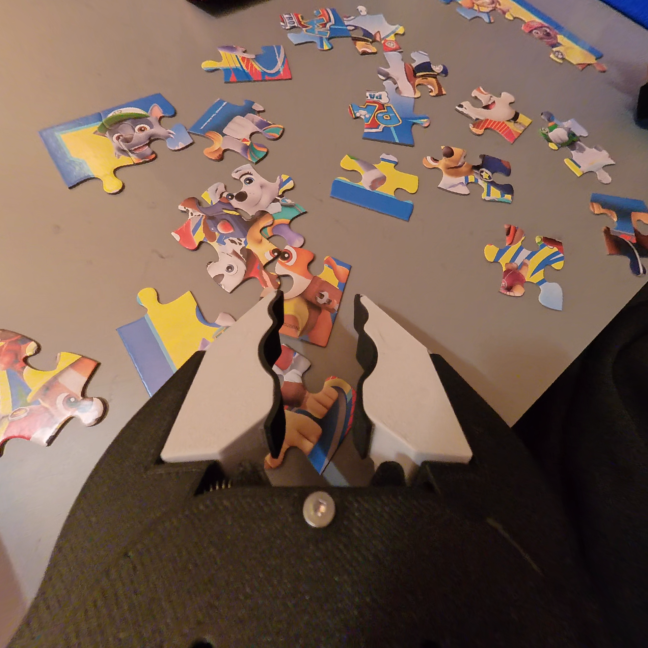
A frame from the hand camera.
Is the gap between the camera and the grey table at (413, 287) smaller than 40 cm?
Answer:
Yep
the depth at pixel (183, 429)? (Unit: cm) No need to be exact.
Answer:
Around 7 cm.
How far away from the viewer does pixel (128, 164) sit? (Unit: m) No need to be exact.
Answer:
Pixel (128, 164) sits about 0.19 m away.
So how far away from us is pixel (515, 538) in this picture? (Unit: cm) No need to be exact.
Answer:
Approximately 5 cm.
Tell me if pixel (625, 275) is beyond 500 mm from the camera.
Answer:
Nope
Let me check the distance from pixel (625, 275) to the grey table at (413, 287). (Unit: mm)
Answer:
Estimated: 161 mm.
